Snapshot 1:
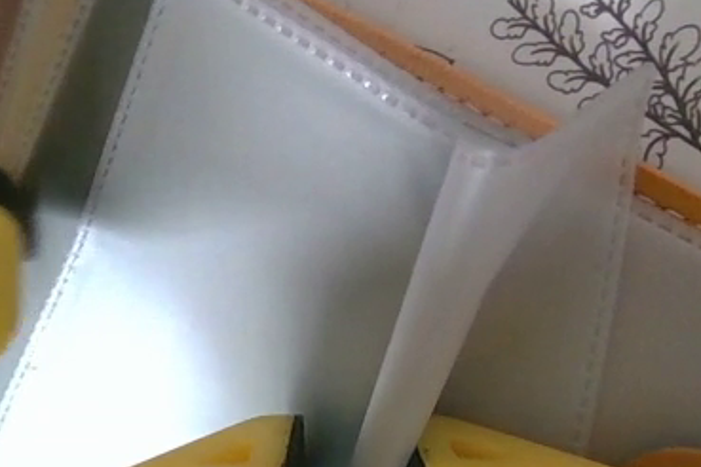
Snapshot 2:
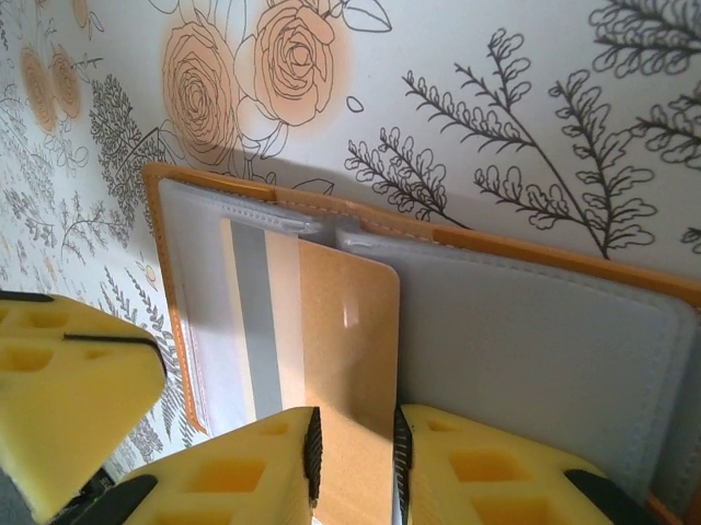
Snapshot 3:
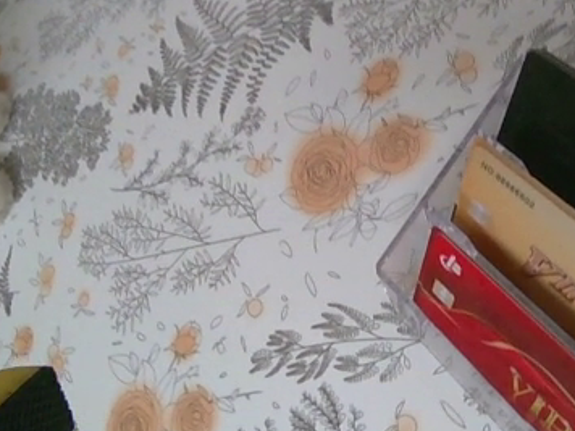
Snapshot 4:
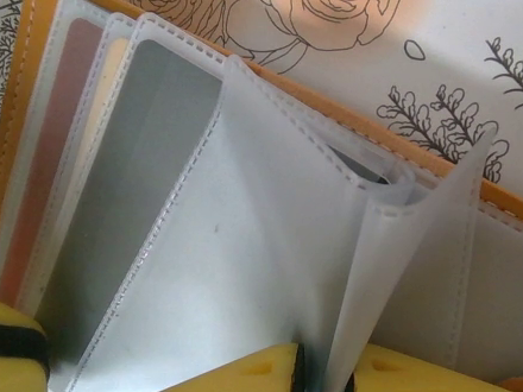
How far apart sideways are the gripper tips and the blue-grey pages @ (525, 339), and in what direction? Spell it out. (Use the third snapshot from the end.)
right: three centimetres
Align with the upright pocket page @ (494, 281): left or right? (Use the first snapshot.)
right
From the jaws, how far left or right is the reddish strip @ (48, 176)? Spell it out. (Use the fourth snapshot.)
left: six centimetres
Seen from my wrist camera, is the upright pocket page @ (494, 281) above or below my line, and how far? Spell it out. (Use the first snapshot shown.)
up: three centimetres
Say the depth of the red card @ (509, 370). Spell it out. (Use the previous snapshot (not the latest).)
twenty-three centimetres
